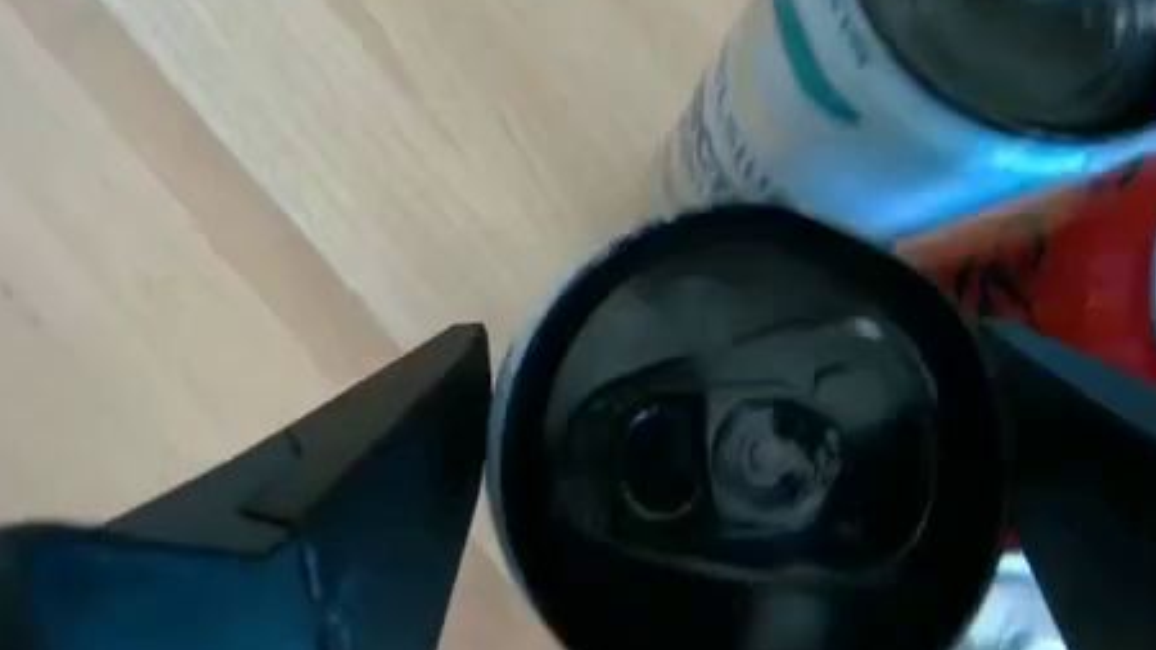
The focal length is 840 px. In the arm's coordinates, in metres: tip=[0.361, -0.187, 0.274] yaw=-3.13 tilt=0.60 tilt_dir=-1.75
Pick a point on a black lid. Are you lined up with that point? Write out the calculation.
Black lid: at (748, 458)
Where the gripper would land if lowered straight down: (730, 366)
Offset right in the picture ≈ -0.002 m
Offset up in the picture ≈ -0.011 m
Picture right, in the arm's axes = (cos(yaw), sin(yaw)) = (cos(-3.13), sin(-3.13)) = (-1.000, -0.012)
Picture up, in the arm's axes = (-sin(yaw), cos(yaw)) = (0.012, -1.000)
Move = offset right × picture right + offset up × picture up = -0.002 × (-1.000, -0.012) + (-0.011) × (0.012, -1.000) = (0.002, 0.011) m
Target = tip + move = (0.361, -0.187) + (0.002, 0.011) = (0.363, -0.176) m
Distance to move = √(0.002² + 0.011²) = 0.011 m
Lined up (within 0.02 m)? 0.011 < 0.02, so yes
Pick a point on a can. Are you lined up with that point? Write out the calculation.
Can: at (977, 32)
Where the gripper would land if lowered straight down: (730, 366)
Offset right in the picture ≈ 0.025 m
Offset up in the picture ≈ 0.038 m
Picture right, in the arm's axes = (cos(yaw), sin(yaw)) = (cos(-3.13), sin(-3.13)) = (-1.000, -0.012)
Picture up, in the arm's axes = (-sin(yaw), cos(yaw)) = (0.012, -1.000)
Move = offset right × picture right + offset up × picture up = 0.025 × (-1.000, -0.012) + 0.038 × (0.012, -1.000) = (-0.025, -0.038) m
Target = tip + move = (0.361, -0.187) + (-0.025, -0.038) = (0.336, -0.225) m
Distance to move = √((-0.025)² + (-0.038)²) = 0.045 m
Lined up (within 0.02 m)? 0.045 ≥ 0.02, so no
